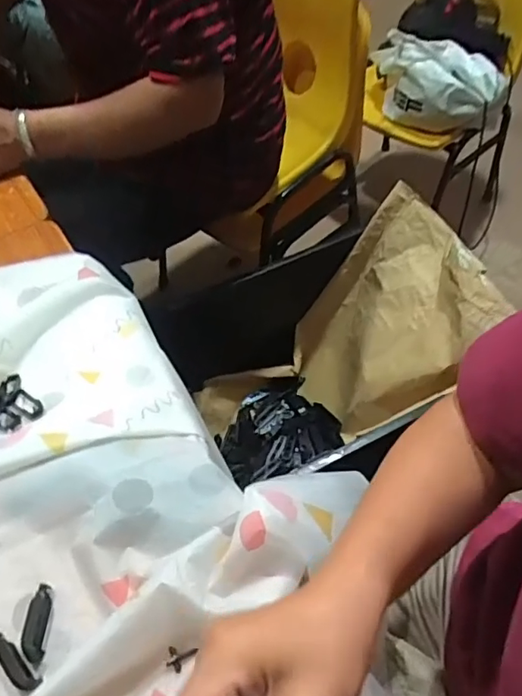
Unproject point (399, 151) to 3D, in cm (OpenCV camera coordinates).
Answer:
(39.0, -54.6, 161.5)

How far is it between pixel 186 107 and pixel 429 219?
0.478 m

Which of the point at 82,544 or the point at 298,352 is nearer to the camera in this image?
the point at 82,544

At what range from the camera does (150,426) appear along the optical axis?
0.501 meters

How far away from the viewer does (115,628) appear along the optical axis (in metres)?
0.356

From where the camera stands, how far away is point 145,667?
374mm

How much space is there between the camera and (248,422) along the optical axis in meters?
1.150

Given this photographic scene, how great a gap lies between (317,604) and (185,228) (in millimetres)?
820

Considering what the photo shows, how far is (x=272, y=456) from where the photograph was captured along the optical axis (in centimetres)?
108.0

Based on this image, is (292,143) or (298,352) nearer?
(298,352)

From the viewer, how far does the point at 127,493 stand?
1.479 ft

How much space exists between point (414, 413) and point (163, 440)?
480mm

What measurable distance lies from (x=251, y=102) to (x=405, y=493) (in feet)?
2.304

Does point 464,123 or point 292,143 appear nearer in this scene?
point 464,123

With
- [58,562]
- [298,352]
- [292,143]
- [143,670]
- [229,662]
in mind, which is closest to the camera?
[229,662]

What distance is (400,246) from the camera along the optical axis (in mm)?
1012

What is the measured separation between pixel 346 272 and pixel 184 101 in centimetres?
48.6

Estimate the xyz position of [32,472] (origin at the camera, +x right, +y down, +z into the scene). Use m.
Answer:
(-0.198, 0.109, 0.470)

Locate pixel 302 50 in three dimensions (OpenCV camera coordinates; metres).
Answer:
(0.077, -0.546, 1.084)

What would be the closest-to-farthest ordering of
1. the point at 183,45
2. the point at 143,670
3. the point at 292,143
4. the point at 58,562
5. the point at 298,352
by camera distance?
1. the point at 143,670
2. the point at 58,562
3. the point at 183,45
4. the point at 298,352
5. the point at 292,143

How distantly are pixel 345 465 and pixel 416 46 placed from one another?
2.794 feet

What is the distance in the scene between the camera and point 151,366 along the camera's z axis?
1.813ft

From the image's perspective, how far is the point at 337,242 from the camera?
3.459ft
